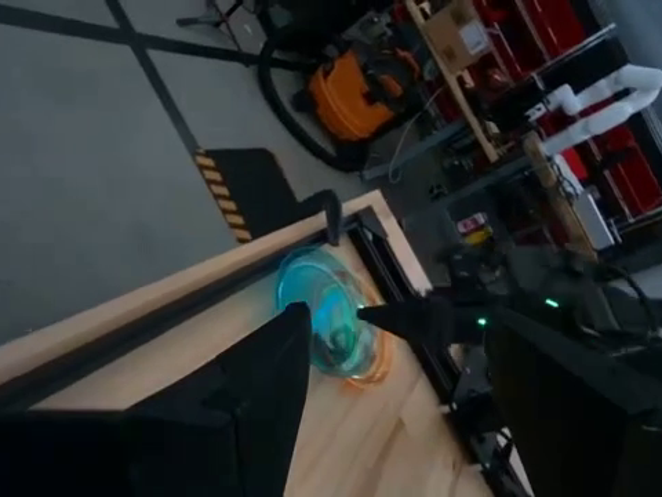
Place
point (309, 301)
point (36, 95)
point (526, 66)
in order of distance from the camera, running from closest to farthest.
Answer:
point (309, 301) < point (36, 95) < point (526, 66)

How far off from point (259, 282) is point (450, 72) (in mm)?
2268

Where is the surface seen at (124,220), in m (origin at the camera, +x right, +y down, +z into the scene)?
(-0.639, -0.088, 1.442)

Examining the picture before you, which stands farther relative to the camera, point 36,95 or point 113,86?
point 113,86

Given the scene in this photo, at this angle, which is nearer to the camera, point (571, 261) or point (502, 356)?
point (502, 356)

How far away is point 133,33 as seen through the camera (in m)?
1.825

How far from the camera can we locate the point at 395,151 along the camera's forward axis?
2.978 meters

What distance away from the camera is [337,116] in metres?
2.510

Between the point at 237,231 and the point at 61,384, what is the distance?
1.522m

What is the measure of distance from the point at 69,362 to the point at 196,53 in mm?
2066

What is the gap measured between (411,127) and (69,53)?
6.546 ft

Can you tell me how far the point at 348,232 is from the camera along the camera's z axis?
67.8 centimetres

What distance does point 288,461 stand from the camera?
8.8 cm

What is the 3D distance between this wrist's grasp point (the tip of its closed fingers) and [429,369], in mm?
616

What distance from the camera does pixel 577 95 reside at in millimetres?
2143

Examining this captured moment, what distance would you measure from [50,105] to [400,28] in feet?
6.629

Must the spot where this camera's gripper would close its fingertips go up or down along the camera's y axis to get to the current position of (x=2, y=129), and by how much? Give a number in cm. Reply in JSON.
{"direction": "up", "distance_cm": 34.5}

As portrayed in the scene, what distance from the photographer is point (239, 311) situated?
453mm

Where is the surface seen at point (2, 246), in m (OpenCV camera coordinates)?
(-0.805, -0.005, 1.155)

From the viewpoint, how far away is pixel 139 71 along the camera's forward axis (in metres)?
1.767

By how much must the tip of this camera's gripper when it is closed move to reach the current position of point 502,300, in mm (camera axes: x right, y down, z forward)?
(143, 28, 299)

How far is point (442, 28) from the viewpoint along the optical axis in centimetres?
232.2

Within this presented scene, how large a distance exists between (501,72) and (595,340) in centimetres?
233.3

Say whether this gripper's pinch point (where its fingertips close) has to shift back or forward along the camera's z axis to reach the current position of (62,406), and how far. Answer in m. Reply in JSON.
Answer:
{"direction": "forward", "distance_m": 0.193}

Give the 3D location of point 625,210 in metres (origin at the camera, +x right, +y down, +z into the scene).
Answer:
(2.489, -0.322, 3.567)

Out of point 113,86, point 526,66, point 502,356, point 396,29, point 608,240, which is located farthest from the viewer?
point 526,66

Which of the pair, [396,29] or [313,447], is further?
[396,29]
